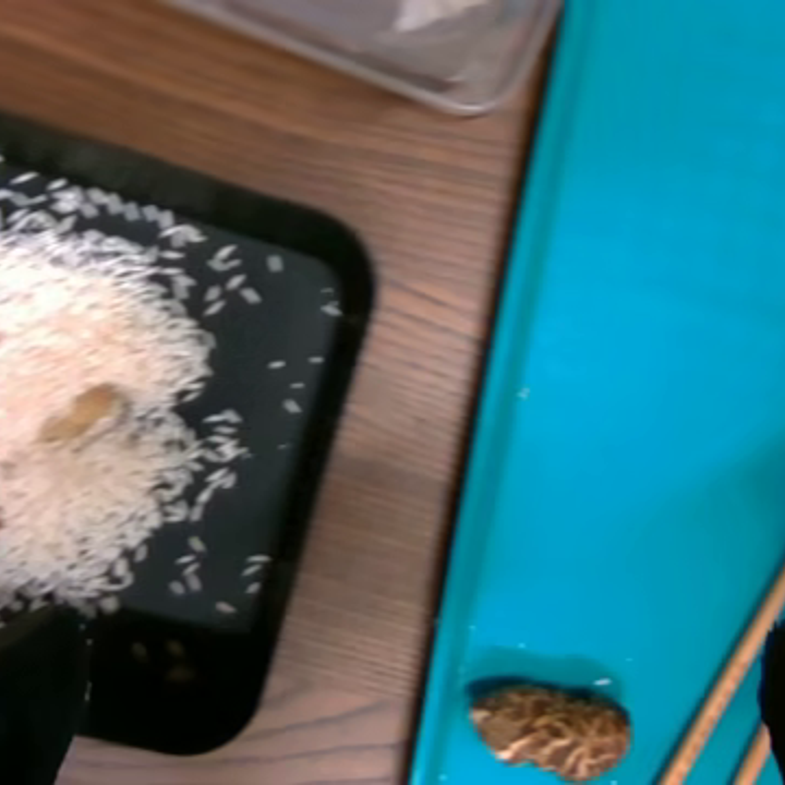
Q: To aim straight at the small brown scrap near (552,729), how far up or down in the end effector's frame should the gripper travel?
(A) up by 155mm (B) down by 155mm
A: B
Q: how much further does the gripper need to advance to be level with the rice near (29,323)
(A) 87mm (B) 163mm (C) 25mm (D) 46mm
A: B
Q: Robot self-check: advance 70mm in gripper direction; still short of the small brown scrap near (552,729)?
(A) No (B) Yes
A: B
